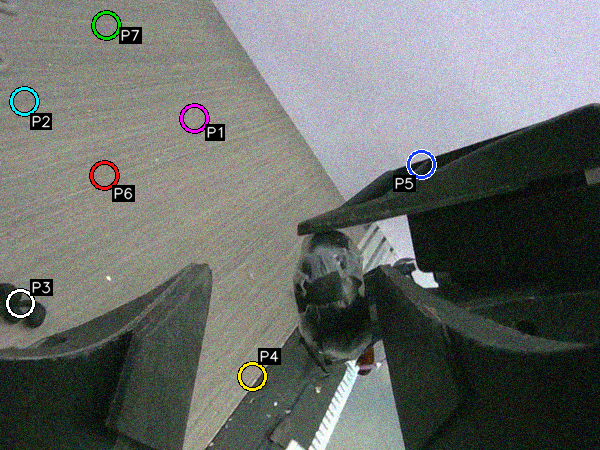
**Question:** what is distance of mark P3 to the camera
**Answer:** 11.5 inches, roughly.

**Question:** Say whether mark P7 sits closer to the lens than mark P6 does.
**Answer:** no

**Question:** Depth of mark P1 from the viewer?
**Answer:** About 21.7 inches.

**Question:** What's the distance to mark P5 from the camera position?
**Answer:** Depth: 7.4 inches.

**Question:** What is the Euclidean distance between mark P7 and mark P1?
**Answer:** Best guess: 6.6 inches.

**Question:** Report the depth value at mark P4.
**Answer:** About 16.9 inches from the camera.

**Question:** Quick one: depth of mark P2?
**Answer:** 14.7 inches.

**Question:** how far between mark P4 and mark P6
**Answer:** I get 11.1 inches.

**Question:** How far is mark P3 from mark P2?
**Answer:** My estimate is 8.5 inches.

